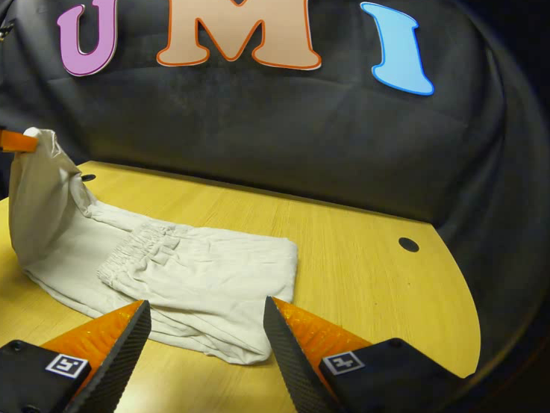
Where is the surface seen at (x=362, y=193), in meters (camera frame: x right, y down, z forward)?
(0.229, -0.035, 0.593)

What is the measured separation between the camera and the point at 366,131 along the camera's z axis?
1.650ft

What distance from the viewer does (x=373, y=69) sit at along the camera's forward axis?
1.378ft

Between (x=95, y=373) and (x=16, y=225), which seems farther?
(x=16, y=225)

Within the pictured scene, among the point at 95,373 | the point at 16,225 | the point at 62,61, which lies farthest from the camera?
the point at 62,61

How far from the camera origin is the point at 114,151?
1.848 ft

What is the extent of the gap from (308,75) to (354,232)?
388 millimetres

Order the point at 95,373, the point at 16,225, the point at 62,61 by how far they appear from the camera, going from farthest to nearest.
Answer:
the point at 62,61, the point at 16,225, the point at 95,373

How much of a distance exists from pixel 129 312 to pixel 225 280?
177 mm

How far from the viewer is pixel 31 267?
0.20 metres

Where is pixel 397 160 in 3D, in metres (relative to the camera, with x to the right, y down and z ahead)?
(0.314, -0.122, 0.534)

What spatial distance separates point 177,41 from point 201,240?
482 millimetres

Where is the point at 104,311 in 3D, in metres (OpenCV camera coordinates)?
(-0.190, 0.147, 0.204)

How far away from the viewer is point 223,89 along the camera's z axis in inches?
18.34

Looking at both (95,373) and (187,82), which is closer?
(95,373)

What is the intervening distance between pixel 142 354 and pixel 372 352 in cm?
23.5

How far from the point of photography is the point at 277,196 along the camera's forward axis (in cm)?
61.1

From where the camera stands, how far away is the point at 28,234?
8.30 inches

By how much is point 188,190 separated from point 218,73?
32.9cm

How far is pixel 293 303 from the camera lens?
303 mm

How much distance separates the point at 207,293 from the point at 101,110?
593 millimetres

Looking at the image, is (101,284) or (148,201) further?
(148,201)

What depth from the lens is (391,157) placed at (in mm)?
531
